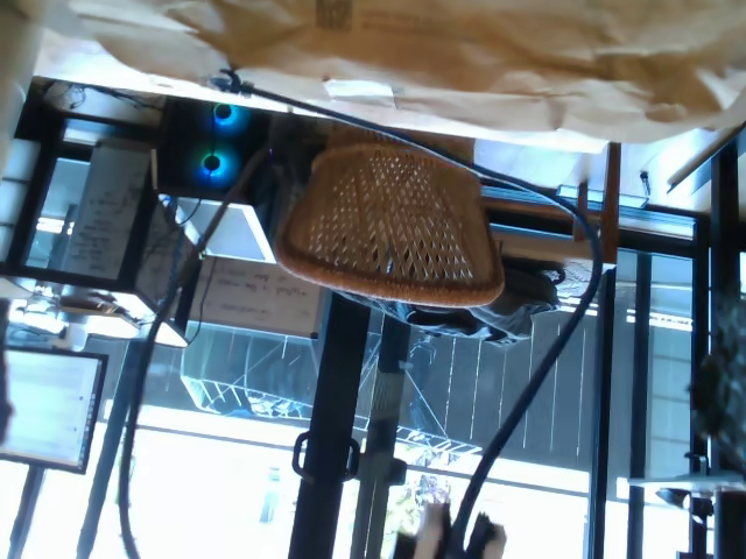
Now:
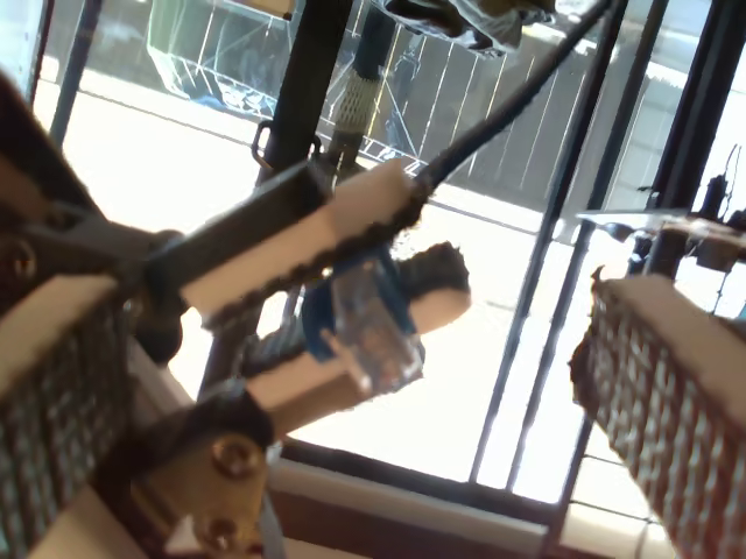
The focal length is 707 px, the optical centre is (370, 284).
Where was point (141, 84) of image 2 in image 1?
[175, 407]
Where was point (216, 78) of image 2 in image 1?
[246, 393]
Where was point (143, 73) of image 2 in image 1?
[177, 398]
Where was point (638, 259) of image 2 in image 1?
[699, 521]
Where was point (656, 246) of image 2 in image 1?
[719, 512]
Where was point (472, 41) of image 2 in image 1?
[487, 334]
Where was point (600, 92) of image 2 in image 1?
[611, 352]
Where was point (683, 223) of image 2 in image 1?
[742, 487]
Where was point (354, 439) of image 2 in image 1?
out of view
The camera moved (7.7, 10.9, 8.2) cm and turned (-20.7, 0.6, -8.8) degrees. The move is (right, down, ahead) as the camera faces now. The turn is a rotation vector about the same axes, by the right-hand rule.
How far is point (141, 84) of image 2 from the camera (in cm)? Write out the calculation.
Same point in image 1: (175, 407)
Lens distortion: small
Corrected for the turn = (175, 407) rotated by (20.7, -0.6, 8.8) degrees = (168, 117)
Parallax in y = 117 − 84 = 33 px
Pixels from centre = 117 − 284 = -167 px
Depth = (focal length × move down − pixels from centre × move ahead) ÷ parallax = (707 × 10.9 − (-167) × 8.2) ÷ 33 = (7706.3 − (-1369.4)) ÷ 33 = 9075.7 ÷ 33 = 275.0 cm
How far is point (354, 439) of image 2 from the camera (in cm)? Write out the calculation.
Same point in image 1: out of view, so can't triangulate
Depth by eye ≈ 252.4 cm
